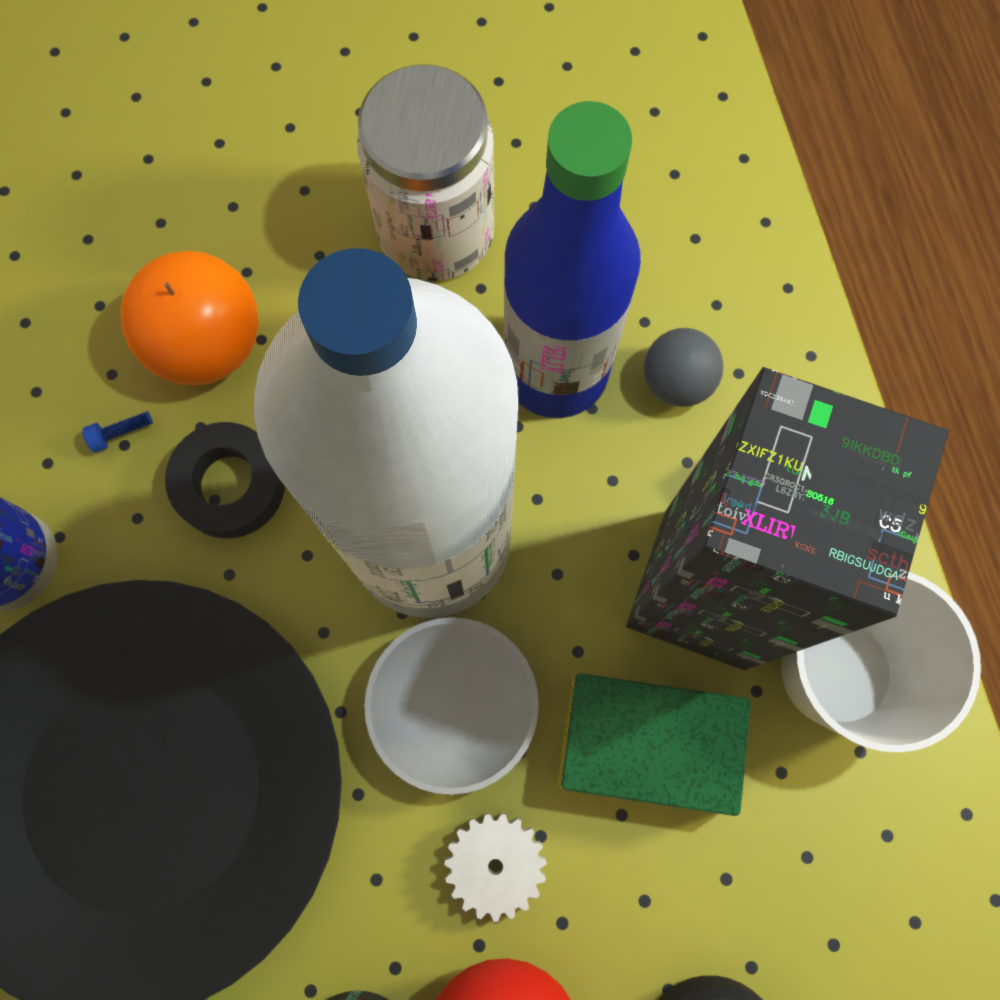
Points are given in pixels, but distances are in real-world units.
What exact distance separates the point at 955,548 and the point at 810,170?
20.34 inches

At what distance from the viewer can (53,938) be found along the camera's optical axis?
0.524 meters

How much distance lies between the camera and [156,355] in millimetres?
553

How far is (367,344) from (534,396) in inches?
11.80

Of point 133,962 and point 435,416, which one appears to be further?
point 133,962

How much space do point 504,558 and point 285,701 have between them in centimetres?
13.4

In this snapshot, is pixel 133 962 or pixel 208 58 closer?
pixel 133 962

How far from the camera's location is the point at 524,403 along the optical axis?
593 mm

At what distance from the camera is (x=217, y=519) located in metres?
0.565

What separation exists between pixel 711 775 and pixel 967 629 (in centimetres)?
13.7

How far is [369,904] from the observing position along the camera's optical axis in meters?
0.539

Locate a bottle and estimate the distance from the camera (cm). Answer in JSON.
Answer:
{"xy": [572, 266], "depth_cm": 43.8}

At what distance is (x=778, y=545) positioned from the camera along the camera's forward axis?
353 millimetres

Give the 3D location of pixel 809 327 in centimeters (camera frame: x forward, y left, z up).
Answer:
(61.1, -17.7, 9.8)

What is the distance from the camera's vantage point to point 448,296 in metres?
0.352

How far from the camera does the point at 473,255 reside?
1.967 ft

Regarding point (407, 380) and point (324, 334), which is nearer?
point (324, 334)

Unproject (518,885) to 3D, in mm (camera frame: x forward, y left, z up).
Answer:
(526, -9, -189)

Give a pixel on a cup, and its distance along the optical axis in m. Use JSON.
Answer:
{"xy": [892, 675], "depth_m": 0.559}
